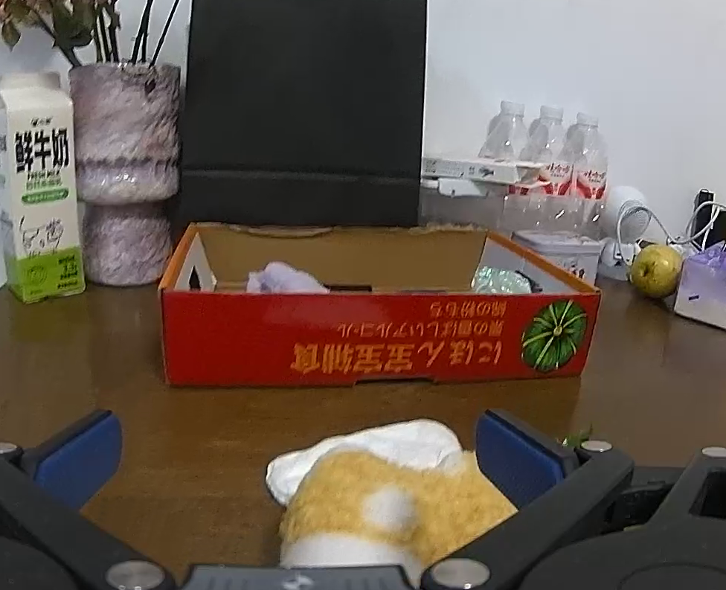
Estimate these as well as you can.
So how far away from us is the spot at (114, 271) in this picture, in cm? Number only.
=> 55.6
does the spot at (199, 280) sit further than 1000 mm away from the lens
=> No
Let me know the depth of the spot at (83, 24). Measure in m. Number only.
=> 0.469
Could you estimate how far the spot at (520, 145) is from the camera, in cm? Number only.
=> 71.1
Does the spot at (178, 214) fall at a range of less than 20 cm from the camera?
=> No
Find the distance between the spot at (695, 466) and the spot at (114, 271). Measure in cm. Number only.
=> 57.7
